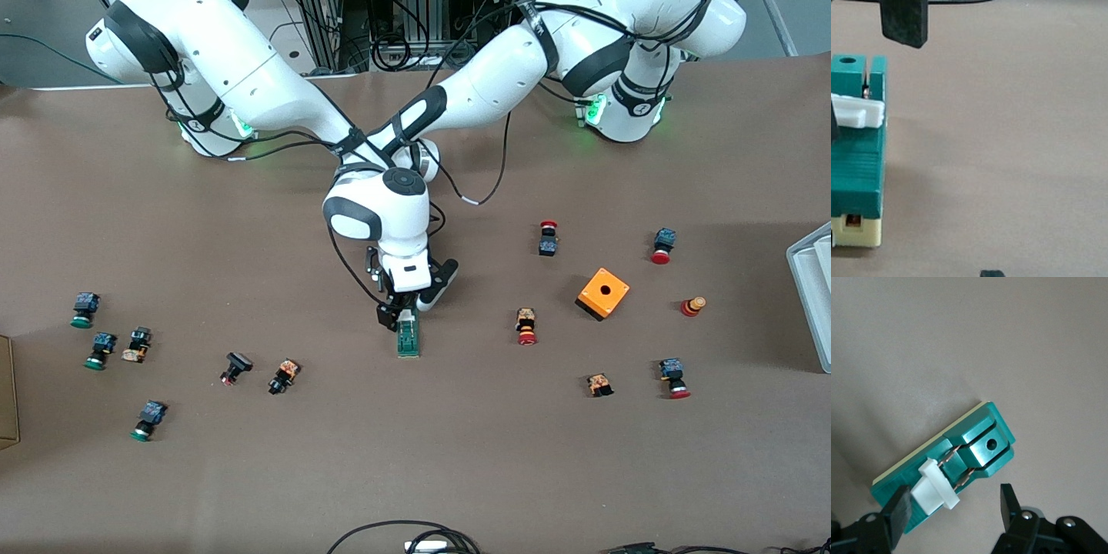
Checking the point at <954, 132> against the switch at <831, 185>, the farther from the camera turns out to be the point at <954, 132>.
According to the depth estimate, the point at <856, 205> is 6.4 inches from the camera.
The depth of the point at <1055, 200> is 8.7 inches.
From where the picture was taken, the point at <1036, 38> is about 18.2 inches away.
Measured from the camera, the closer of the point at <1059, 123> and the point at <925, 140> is the point at <925, 140>.
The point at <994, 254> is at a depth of 7.2 inches.
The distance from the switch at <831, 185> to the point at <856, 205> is 0.5 inches.
